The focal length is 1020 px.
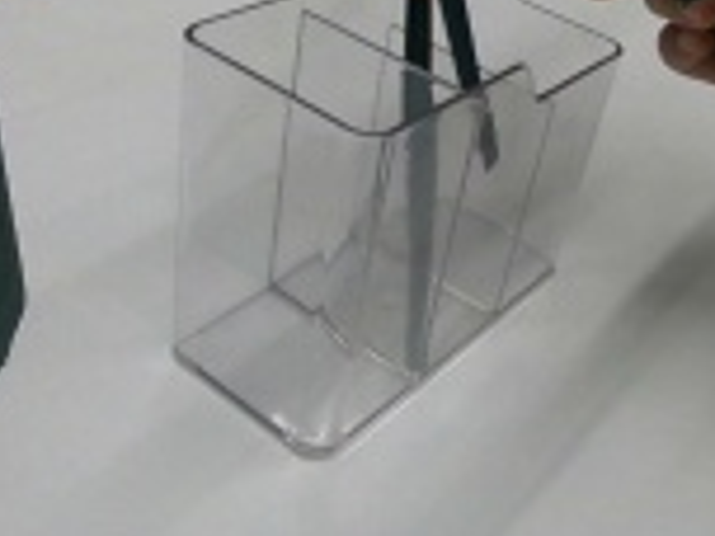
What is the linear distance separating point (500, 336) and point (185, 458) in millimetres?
107

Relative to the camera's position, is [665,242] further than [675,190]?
No

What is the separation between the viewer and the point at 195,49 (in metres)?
0.236

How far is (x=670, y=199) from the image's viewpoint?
1.323ft

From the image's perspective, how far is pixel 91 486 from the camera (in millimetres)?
263

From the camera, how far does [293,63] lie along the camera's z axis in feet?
0.906

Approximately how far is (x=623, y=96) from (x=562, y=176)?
0.583ft

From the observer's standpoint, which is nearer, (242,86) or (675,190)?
(242,86)

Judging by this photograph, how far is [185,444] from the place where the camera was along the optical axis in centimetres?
27.7

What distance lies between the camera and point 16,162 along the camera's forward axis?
36.6 cm

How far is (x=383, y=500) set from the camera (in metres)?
0.269

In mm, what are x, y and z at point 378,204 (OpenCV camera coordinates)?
(5, -14, 229)

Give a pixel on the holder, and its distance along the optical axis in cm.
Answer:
(322, 251), 24.1 cm

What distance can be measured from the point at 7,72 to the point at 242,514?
0.232m

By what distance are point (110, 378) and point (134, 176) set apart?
0.324 ft

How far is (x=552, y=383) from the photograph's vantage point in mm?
311

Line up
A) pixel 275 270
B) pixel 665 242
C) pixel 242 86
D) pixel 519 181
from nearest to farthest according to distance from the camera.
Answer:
pixel 242 86 → pixel 275 270 → pixel 519 181 → pixel 665 242

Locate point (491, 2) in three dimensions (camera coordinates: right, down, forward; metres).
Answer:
(0.043, -0.086, 0.321)
